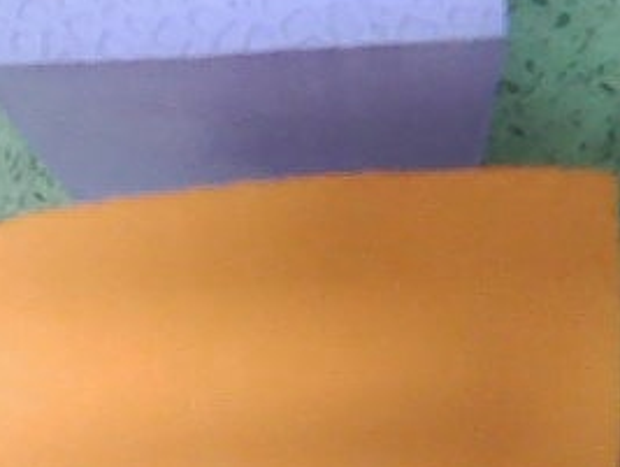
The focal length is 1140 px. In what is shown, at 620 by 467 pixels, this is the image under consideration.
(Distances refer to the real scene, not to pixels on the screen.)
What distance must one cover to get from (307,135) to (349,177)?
0.195ft

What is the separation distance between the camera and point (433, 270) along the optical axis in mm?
90

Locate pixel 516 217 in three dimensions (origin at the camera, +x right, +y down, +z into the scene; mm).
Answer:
(16, -1, 90)

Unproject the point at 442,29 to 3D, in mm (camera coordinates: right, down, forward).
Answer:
(14, -22, 122)

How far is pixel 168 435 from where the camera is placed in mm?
90

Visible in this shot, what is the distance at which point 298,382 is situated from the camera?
0.09 metres

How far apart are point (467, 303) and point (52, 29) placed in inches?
2.40

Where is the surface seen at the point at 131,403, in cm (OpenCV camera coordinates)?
(-1.4, 1.3, 9.0)

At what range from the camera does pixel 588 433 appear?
0.302 ft

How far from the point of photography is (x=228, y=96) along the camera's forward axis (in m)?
0.13

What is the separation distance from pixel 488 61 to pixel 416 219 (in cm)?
4.3

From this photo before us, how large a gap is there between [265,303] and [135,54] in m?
0.04

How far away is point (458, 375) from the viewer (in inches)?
3.55

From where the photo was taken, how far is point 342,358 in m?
0.09

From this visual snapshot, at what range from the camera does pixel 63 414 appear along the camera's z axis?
0.295 ft

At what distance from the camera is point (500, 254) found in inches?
3.55

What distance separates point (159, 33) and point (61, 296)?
4.4 centimetres
